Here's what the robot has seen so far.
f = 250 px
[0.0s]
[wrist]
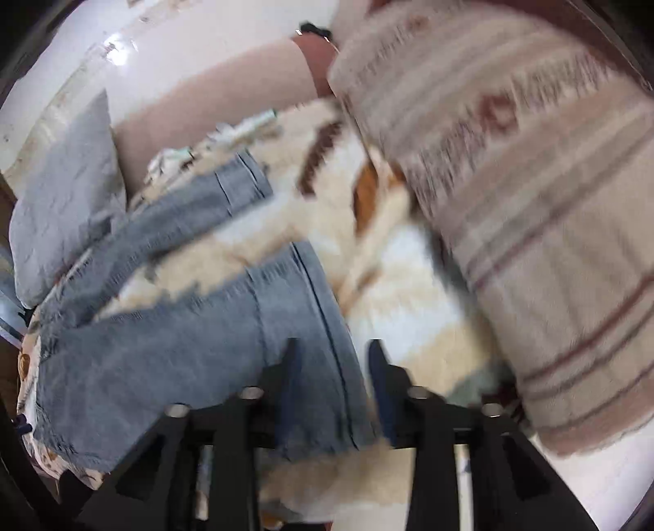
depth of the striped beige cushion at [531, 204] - 11.2 cm
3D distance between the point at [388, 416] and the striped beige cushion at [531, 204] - 14.3 cm
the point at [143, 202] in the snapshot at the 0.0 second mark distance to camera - 42.1 cm
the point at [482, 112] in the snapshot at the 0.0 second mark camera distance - 14.4 cm
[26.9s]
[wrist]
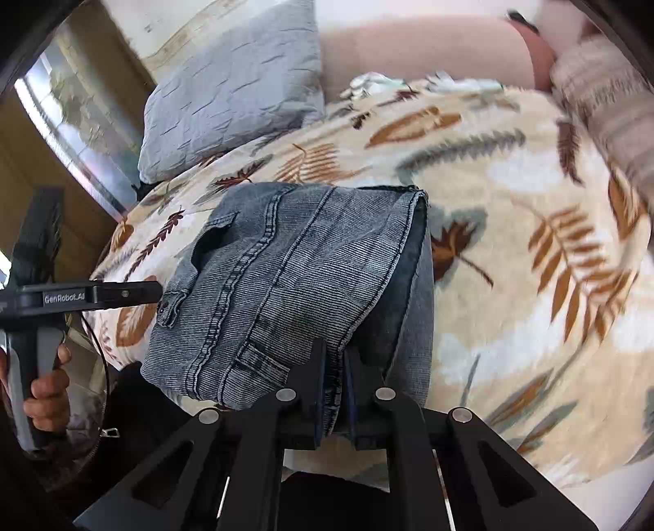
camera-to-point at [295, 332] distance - 12.9 cm
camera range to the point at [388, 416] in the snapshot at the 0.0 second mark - 7.4 cm
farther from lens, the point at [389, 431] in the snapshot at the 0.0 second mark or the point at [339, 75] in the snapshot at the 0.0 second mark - the point at [339, 75] in the snapshot at the 0.0 second mark
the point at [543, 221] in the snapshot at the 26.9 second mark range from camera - 17.2 cm
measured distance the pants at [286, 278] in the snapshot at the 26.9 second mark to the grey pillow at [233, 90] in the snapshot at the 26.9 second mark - 52.5 cm
